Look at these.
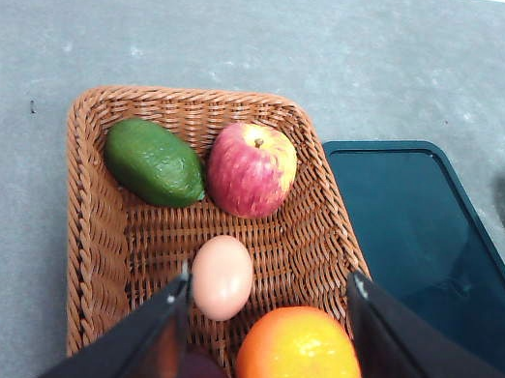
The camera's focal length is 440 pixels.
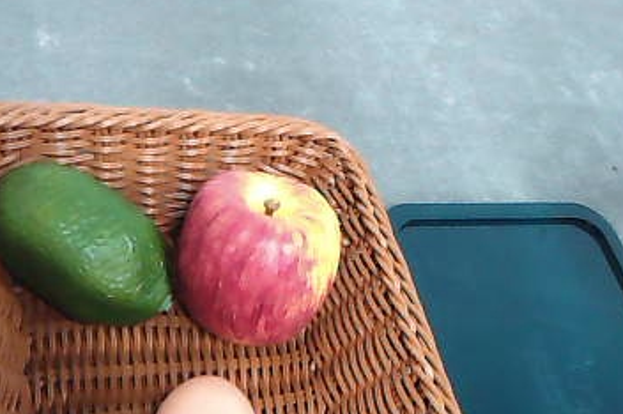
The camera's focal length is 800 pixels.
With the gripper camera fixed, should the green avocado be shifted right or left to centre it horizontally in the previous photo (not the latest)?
Right.
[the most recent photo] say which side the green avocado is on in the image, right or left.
Left.
